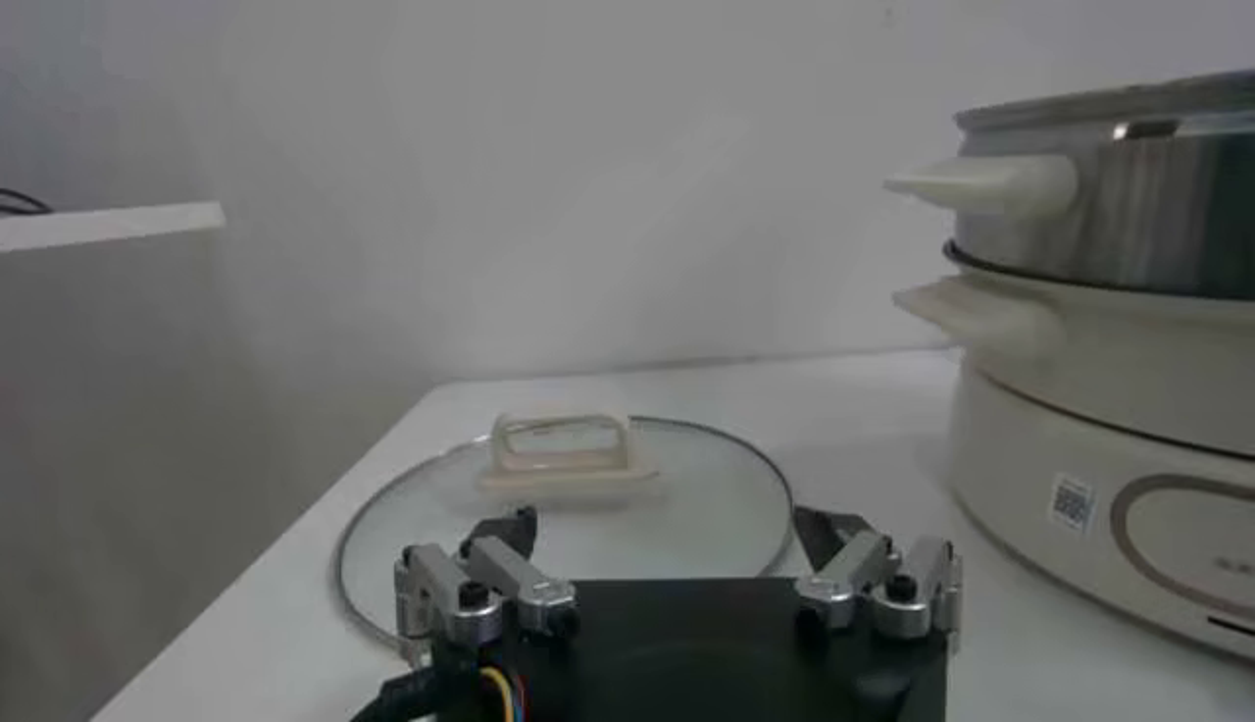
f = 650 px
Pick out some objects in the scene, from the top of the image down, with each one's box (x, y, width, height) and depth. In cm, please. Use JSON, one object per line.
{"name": "stainless steel steamer pot", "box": [886, 71, 369, 229], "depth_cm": 23.0}
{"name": "white electric cooker", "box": [886, 73, 369, 586], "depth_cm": 24.7}
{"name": "white shelf", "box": [0, 202, 226, 51], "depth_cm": 35.6}
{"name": "glass pot lid", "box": [333, 414, 459, 228], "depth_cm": 43.3}

